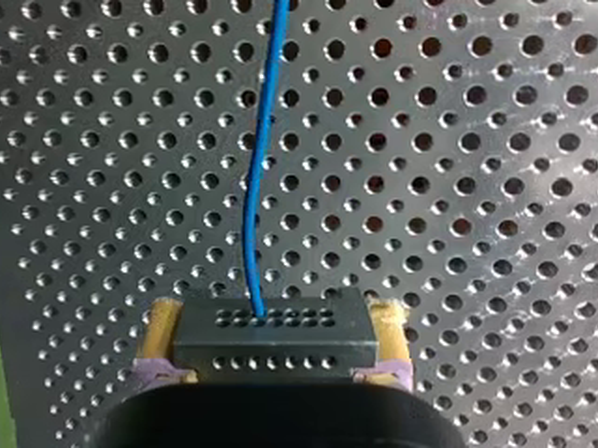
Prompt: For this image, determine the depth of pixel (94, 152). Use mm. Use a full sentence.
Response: The range from the camera to pixel (94, 152) is 273 mm.

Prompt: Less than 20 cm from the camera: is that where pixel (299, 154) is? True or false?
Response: false

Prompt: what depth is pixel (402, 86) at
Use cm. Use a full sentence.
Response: In this image, the depth of pixel (402, 86) is roughly 24.6 cm.

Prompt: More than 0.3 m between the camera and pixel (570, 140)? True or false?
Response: false

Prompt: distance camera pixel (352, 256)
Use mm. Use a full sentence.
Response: Pixel (352, 256) lies at roughly 277 mm from the camera.

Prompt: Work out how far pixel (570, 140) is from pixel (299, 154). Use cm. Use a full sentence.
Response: Taking depth into account, pixel (570, 140) and pixel (299, 154) are 11.5 cm apart.

